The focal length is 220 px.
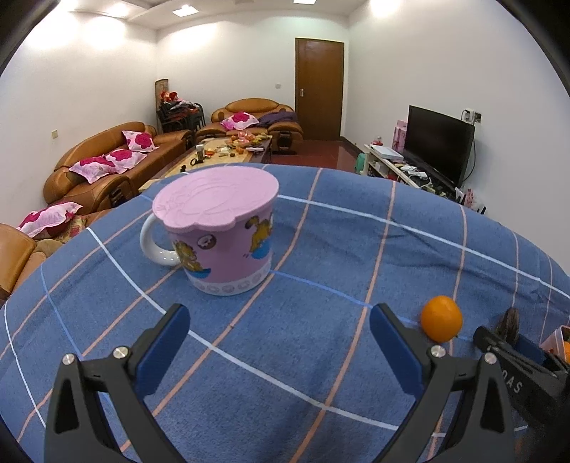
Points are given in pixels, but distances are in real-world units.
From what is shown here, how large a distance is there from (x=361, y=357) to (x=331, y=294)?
0.06m

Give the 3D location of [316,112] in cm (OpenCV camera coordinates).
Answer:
(70.9, -244.3, 348.4)

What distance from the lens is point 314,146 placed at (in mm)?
3471

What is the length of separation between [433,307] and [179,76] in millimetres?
4610

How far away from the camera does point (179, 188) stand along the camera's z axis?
165 millimetres

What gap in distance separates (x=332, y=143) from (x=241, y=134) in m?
2.42

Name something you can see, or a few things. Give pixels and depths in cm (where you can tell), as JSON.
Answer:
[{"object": "TV", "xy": [440, 142], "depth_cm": 111.1}, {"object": "coffee table", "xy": [228, 150], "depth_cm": 162.7}, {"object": "pink lidded mug", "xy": [221, 232], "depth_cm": 13.6}, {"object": "dark fruit", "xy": [510, 321]}]

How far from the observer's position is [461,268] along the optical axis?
0.525 feet

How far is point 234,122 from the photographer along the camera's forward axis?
2.78 meters

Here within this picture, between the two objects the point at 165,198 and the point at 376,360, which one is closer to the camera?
the point at 376,360

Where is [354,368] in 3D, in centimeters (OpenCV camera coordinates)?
(5.2, 8.5, 12.6)

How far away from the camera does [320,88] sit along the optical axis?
3.19 m

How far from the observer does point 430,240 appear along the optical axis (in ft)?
0.59

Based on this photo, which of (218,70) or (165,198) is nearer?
(165,198)

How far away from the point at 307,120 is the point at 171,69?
2849 millimetres

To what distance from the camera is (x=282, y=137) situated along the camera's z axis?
280.5 cm

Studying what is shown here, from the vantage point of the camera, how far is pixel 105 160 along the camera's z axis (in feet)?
4.96

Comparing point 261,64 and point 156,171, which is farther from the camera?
point 261,64
